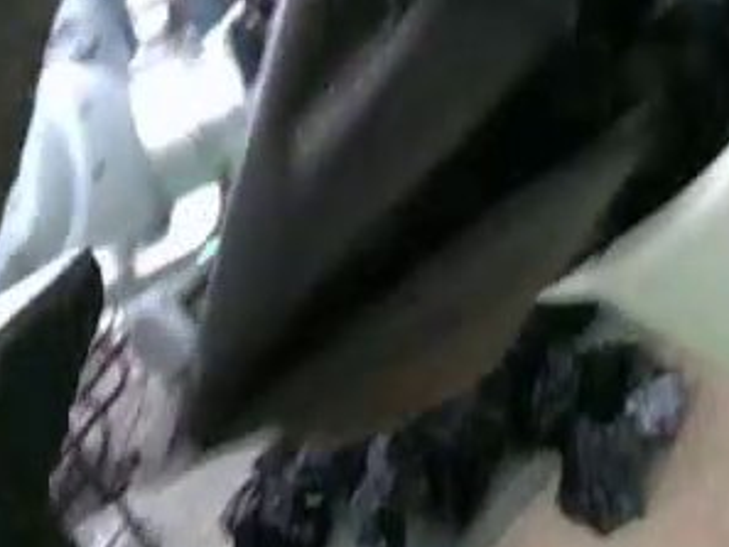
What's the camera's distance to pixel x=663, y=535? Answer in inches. 30.2 inches.
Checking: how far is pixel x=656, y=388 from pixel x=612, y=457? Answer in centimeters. 7.1 centimeters.
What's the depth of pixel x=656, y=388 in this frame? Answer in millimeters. 820 millimeters.
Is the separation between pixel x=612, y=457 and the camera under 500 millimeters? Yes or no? No.
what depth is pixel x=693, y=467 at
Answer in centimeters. 79.6 centimeters.
